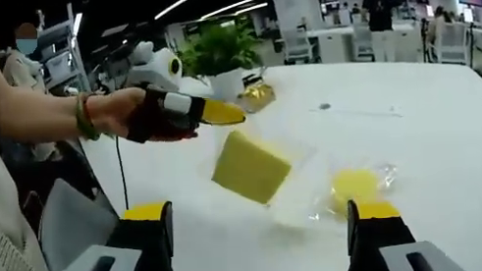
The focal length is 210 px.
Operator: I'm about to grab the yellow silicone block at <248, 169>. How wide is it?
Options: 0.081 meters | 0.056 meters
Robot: 0.081 meters
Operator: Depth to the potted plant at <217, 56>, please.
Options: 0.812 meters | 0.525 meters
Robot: 0.812 meters
